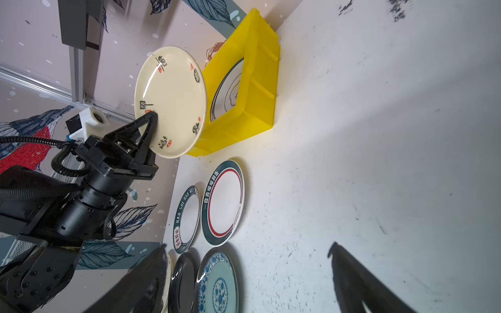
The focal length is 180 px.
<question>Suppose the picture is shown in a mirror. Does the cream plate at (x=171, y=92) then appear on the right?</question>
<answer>yes</answer>
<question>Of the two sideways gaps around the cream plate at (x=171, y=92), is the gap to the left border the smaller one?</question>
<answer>yes</answer>
